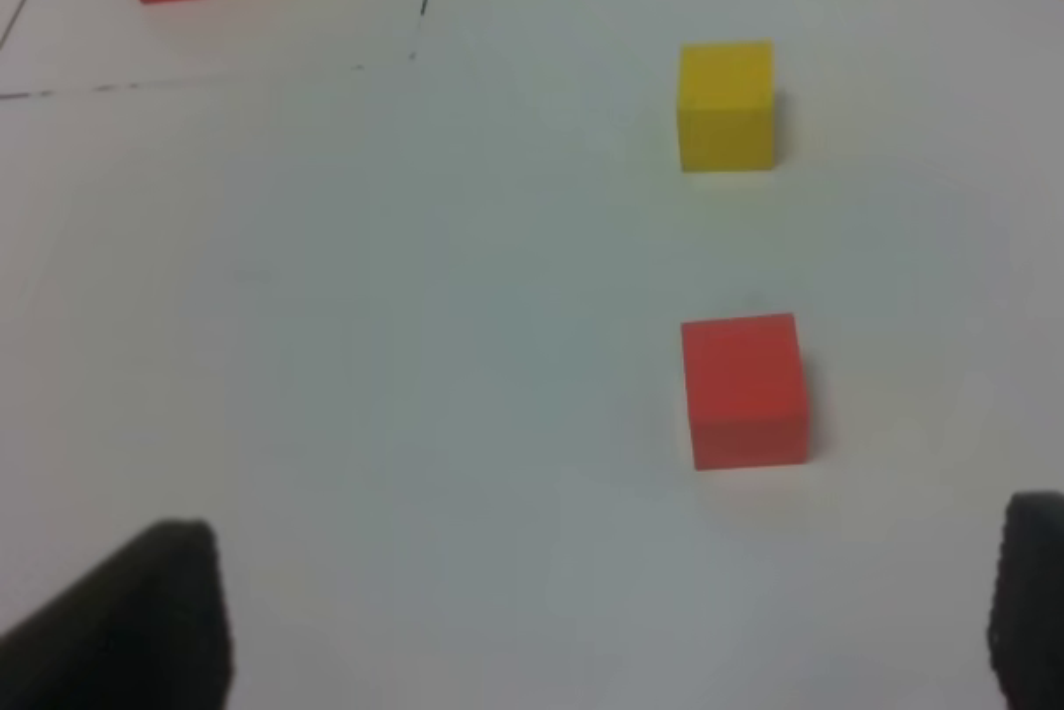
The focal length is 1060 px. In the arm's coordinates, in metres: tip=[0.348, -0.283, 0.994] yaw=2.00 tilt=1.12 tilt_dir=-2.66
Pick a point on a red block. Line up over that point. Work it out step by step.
Red block: at (745, 388)
Where the gripper would land: below the image
Gap right in the image ≈ 0.046 m
Gap up in the image ≈ 0.157 m
Image right, in the arm's axes = (cos(yaw), sin(yaw)) = (cos(2.00), sin(2.00)) = (-0.416, 0.909)
Image up, in the arm's axes = (-sin(yaw), cos(yaw)) = (-0.909, -0.416)
Move = gap right × image right + gap up × image up = 0.046 × (-0.416, 0.909) + 0.157 × (-0.909, -0.416) = (-0.162, -0.023) m
New position = tip + move = (0.348, -0.283) + (-0.162, -0.023) = (0.186, -0.306) m
Distance to move = √((-0.162)² + (-0.023)²) = 0.164 m
Lined up before the move (within 0.02 m)? 0.164 ≥ 0.02, so no
